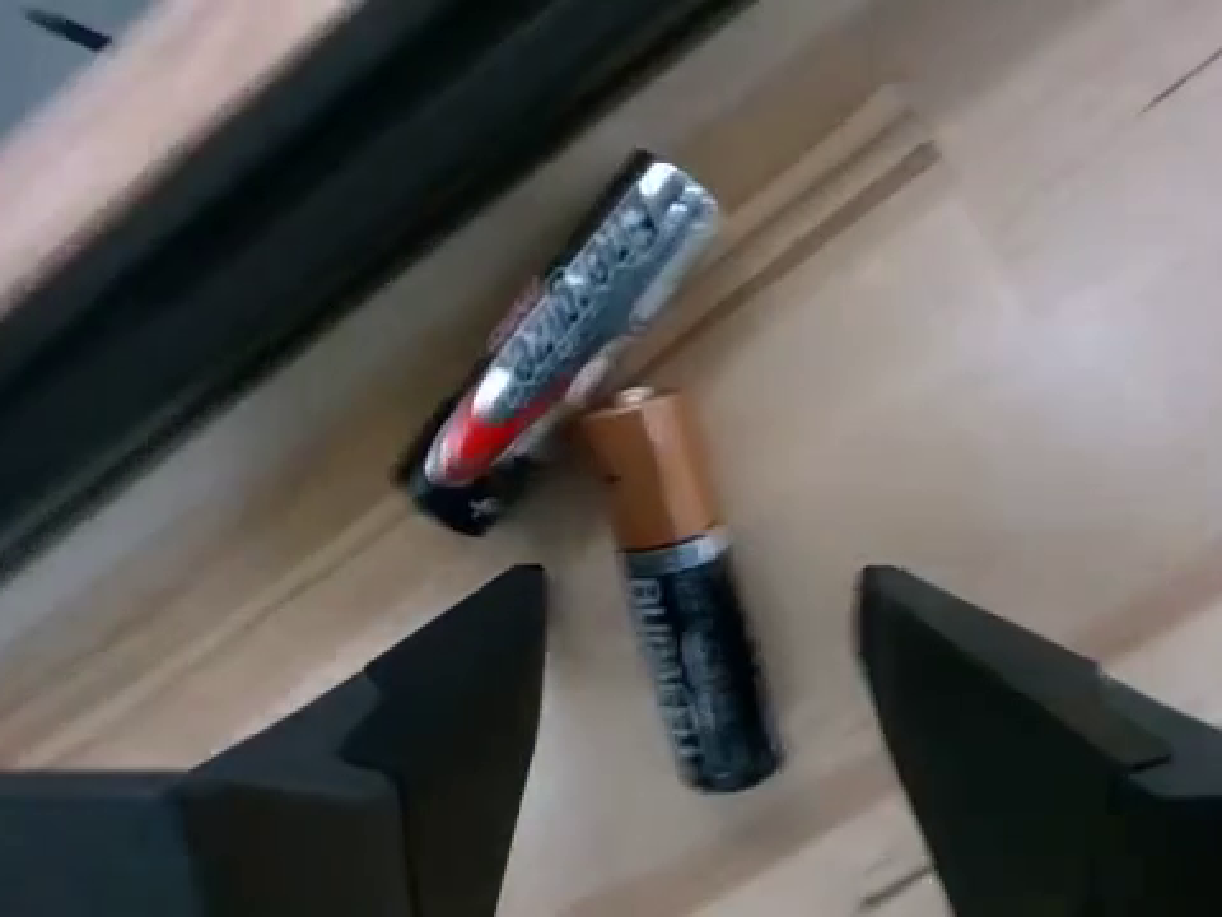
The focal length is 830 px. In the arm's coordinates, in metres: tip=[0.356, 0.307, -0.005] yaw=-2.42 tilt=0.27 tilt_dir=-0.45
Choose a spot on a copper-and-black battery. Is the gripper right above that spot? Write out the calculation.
Copper-and-black battery: at (675, 612)
Going straight down, the gripper lands at: (718, 608)
Gap right in the image ≈ -0.004 m
Gap up in the image ≈ 0.005 m
Image right, in the arm's axes = (cos(yaw), sin(yaw)) = (cos(-2.42), sin(-2.42)) = (-0.751, -0.661)
Image up, in the arm's axes = (-sin(yaw), cos(yaw)) = (0.661, -0.751)
Move = gap right × image right + gap up × image up = -0.004 × (-0.751, -0.661) + 0.005 × (0.661, -0.751) = (0.006, -0.001) m
New position = tip + move = (0.356, 0.307) + (0.006, -0.001) = (0.362, 0.306) m
Length of the move = √(0.006² + (-0.001)²) = 0.006 m
Lined up (within 0.02 m)? 0.006 < 0.02, so yes
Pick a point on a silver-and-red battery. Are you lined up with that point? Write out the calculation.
Silver-and-red battery: at (561, 332)
Going straight down, the gripper lands at: (718, 608)
Gap right in the image ≈ -0.016 m
Gap up in the image ≈ 0.035 m
Image right, in the arm's axes = (cos(yaw), sin(yaw)) = (cos(-2.42), sin(-2.42)) = (-0.751, -0.661)
Image up, in the arm's axes = (-sin(yaw), cos(yaw)) = (0.661, -0.751)
Move = gap right × image right + gap up × image up = -0.016 × (-0.751, -0.661) + 0.035 × (0.661, -0.751) = (0.035, -0.016) m
New position = tip + move = (0.356, 0.307) + (0.035, -0.016) = (0.391, 0.291) m
Length of the move = √(0.035² + (-0.016)²) = 0.038 m
Lined up (within 0.02 m)? 0.038 ≥ 0.02, so no
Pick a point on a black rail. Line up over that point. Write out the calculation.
Black rail: at (204, 255)
Going straight down, the gripper lands at: (718, 608)
Gap right in the image ≈ -0.059 m
Gap up in the image ≈ 0.045 m
Image right, in the arm's axes = (cos(yaw), sin(yaw)) = (cos(-2.42), sin(-2.42)) = (-0.751, -0.661)
Image up, in the arm's axes = (-sin(yaw), cos(yaw)) = (0.661, -0.751)
Move = gap right × image right + gap up × image up = -0.059 × (-0.751, -0.661) + 0.045 × (0.661, -0.751) = (0.074, 0.005) m
New position = tip + move = (0.356, 0.307) + (0.074, 0.005) = (0.430, 0.312) m
Length of the move = √(0.074² + 0.005²) = 0.074 m
Lined up to begin with (within 0.02 m)? 0.074 ≥ 0.02, so no
